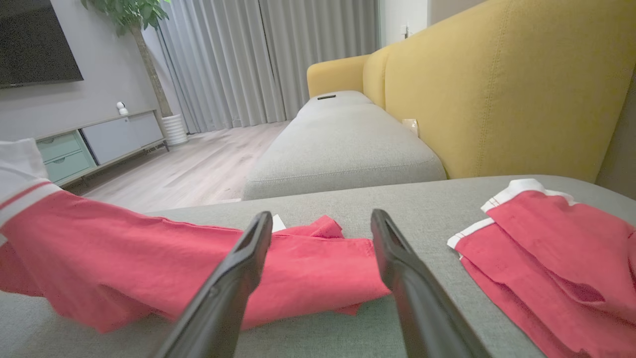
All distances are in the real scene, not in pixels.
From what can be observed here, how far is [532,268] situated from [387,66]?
1458 mm

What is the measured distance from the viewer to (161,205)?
4.808ft

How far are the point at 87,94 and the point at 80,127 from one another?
70.2cm

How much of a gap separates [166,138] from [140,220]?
329.8cm

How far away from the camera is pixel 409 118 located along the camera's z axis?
3.226 ft

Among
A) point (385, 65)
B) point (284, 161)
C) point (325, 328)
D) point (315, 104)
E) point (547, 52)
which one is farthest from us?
point (315, 104)

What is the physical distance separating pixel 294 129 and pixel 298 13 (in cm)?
295.3

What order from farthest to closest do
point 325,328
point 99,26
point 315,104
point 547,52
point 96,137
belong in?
point 99,26 > point 96,137 > point 315,104 > point 547,52 > point 325,328

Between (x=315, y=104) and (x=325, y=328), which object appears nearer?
(x=325, y=328)

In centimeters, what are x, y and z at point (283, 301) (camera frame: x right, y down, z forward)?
(-2.6, 7.8, 18.6)

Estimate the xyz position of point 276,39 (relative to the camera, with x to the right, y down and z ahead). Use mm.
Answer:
(-566, -2146, 3265)

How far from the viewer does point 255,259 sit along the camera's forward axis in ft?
0.28

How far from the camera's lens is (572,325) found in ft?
0.49

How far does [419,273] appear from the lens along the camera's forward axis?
0.239 ft

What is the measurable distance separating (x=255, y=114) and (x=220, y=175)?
225.2cm

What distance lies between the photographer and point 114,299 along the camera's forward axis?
0.18 metres

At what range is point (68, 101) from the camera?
2083 millimetres

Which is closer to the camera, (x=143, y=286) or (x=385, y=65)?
(x=143, y=286)

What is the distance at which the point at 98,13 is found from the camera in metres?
2.44

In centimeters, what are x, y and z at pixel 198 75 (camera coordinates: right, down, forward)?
(-176.0, -180.2, 353.1)

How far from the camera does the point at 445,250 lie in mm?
250

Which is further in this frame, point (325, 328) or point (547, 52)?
point (547, 52)

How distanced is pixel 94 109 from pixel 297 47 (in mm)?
2461
